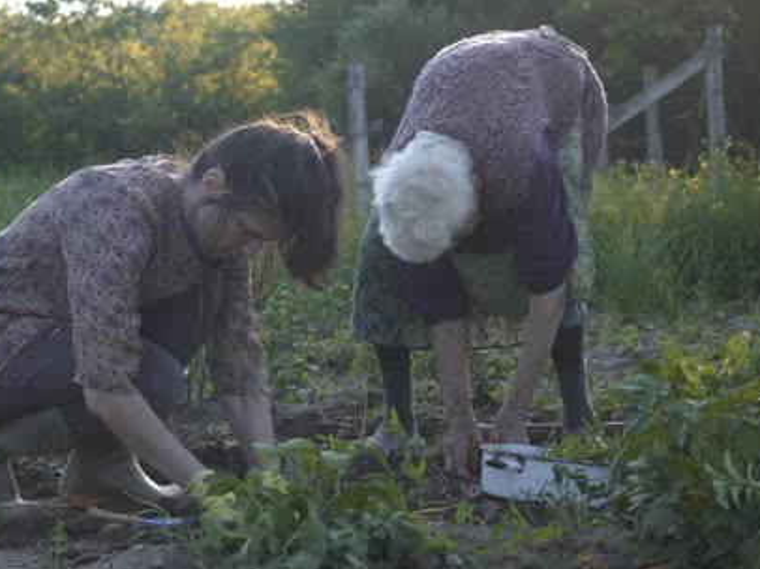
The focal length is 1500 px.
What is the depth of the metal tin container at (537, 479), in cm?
350.7
